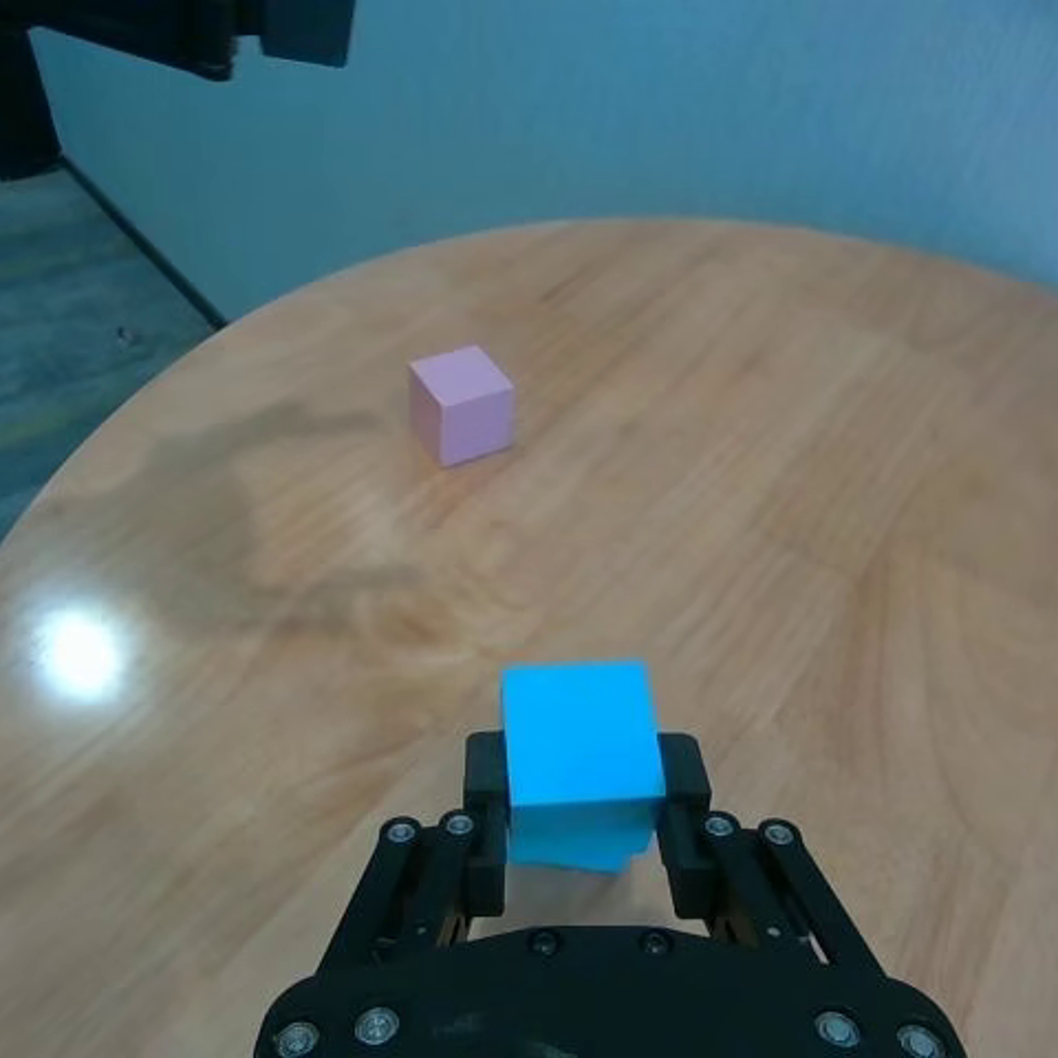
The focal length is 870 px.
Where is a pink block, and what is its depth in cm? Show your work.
Pixel: (463, 395)
Endpoints: (410, 419), (513, 392)
Size in pixels = √((513 − 410)² + (419 − 392)²) = 106 px
True size ≈ 4.2 cm
Distance = focal length × true size ÷ size in pixels = 870 × 4.2 ÷ 106 = 34.5 cm
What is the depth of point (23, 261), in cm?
173.9
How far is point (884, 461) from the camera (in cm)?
35.6
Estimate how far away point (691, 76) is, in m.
0.60
